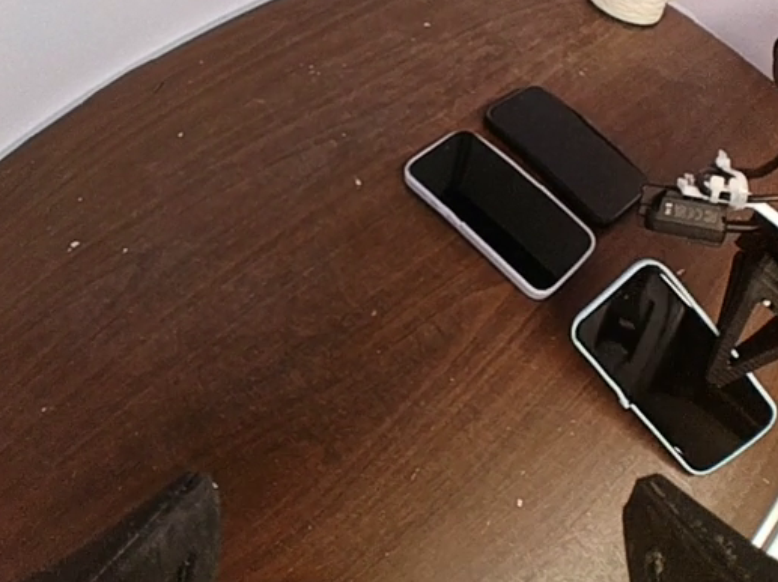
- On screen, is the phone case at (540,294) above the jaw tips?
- yes
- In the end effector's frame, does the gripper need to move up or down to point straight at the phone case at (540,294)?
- down
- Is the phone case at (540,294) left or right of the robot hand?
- right
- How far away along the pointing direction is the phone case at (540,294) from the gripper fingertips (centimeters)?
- around 24.6 cm
